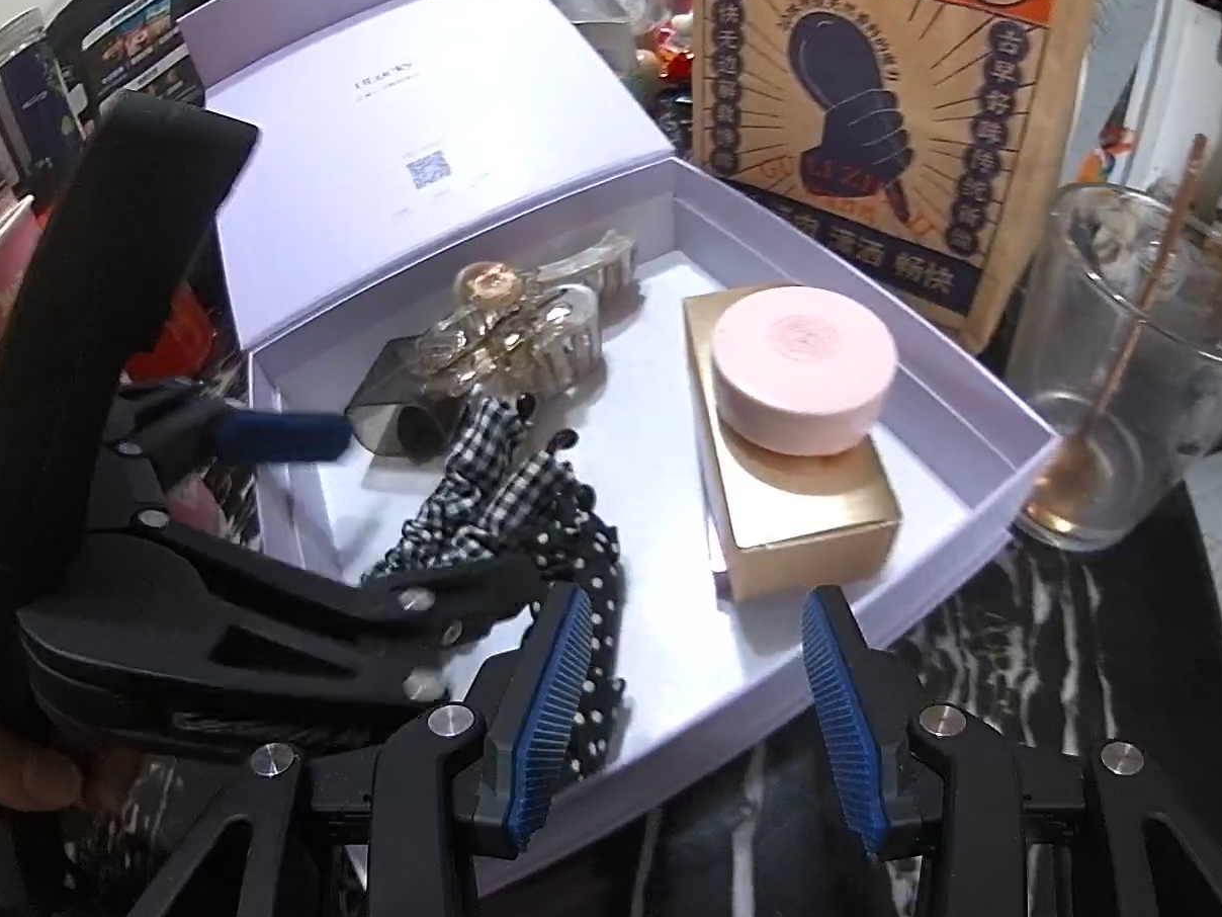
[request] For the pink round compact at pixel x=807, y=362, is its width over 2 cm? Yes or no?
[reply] Yes
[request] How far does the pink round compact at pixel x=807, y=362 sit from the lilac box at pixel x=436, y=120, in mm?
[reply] approx 235 mm
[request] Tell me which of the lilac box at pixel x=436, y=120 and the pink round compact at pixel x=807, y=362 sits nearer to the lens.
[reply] I'd say the pink round compact.
